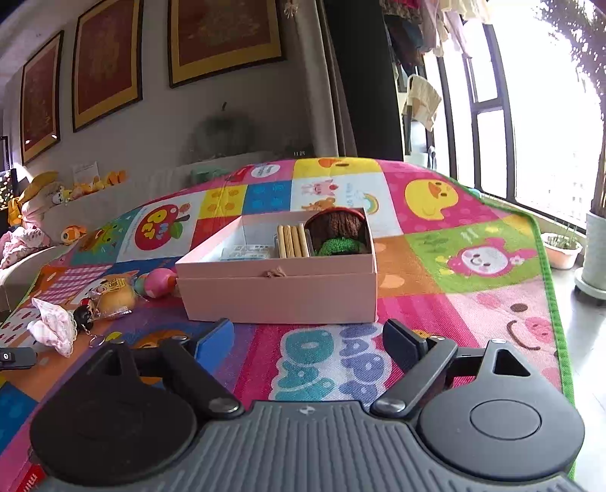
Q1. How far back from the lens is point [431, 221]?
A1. around 48 cm

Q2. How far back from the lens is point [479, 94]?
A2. around 225 cm

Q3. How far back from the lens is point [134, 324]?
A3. around 28 cm

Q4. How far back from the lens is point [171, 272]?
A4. around 35 cm

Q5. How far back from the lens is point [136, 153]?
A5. around 141 cm

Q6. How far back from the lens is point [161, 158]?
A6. around 141 cm

